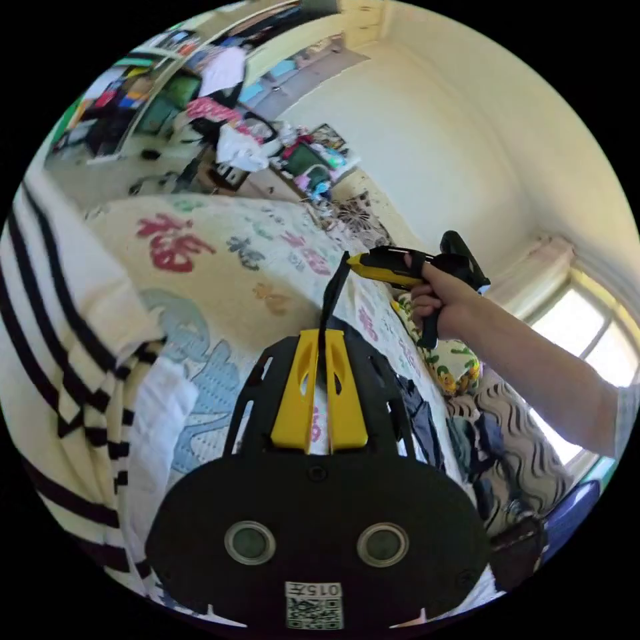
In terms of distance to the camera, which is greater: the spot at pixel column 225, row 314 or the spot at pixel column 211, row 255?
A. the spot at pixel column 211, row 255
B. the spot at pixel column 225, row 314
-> A. the spot at pixel column 211, row 255
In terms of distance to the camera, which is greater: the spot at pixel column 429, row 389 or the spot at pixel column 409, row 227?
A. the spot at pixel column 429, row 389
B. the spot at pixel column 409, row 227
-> B. the spot at pixel column 409, row 227
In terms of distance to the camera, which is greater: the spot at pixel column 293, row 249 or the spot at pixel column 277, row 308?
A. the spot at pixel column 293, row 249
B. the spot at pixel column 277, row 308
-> A. the spot at pixel column 293, row 249
